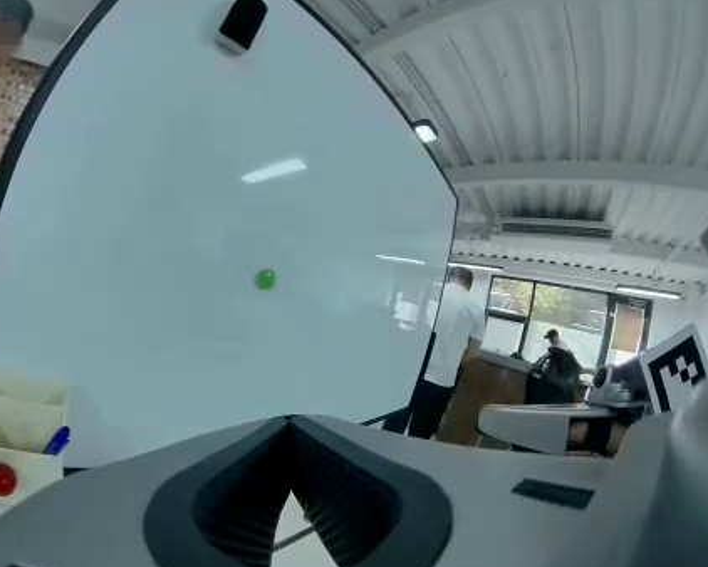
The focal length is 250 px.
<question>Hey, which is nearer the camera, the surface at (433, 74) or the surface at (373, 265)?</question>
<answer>the surface at (373, 265)</answer>
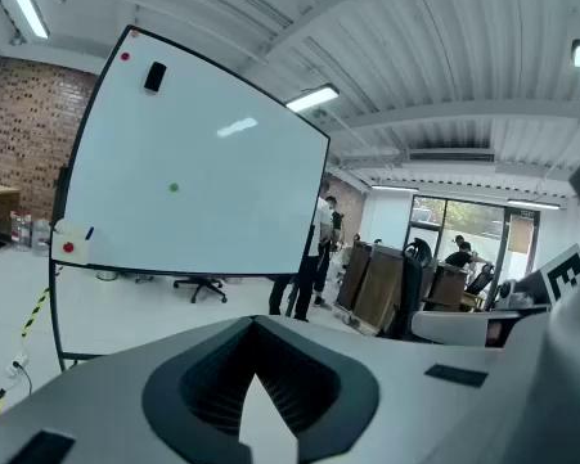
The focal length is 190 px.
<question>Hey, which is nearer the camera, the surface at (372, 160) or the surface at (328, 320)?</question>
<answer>the surface at (328, 320)</answer>
